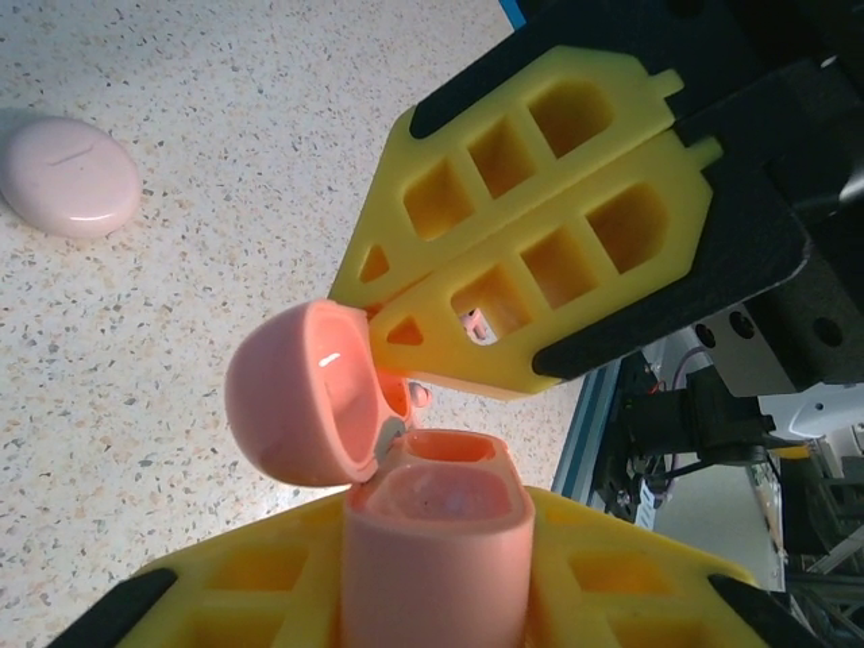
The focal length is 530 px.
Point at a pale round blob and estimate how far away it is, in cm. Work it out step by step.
Position in the image: (70, 181)
Edges: (70, 119), (70, 236)
Apparent size = 236 - 119 = 117 px
Physical size: about 4.8 cm
Distance from the camera = focal length * physical size / apparent size = 530 * 4.8 / 117 = 21.7 cm
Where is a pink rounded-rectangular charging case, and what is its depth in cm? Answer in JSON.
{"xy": [439, 509], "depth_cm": 6.1}
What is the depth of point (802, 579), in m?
2.883
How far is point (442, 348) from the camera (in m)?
0.083
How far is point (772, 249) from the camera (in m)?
0.068
